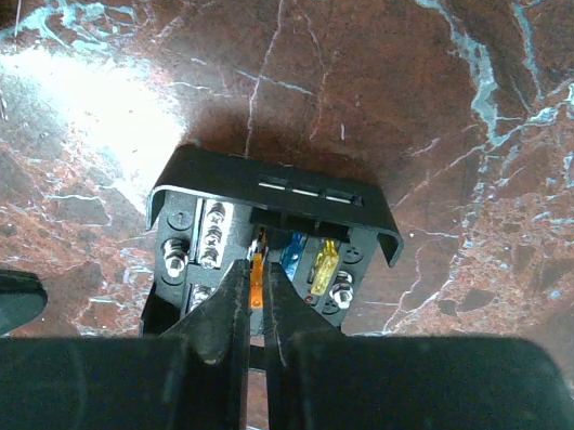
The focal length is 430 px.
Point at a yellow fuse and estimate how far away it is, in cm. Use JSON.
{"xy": [327, 260], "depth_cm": 15.0}
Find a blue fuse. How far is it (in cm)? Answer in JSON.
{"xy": [291, 256], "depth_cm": 15.4}
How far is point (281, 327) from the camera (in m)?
0.084
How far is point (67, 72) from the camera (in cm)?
15.1
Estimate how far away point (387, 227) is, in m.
0.141
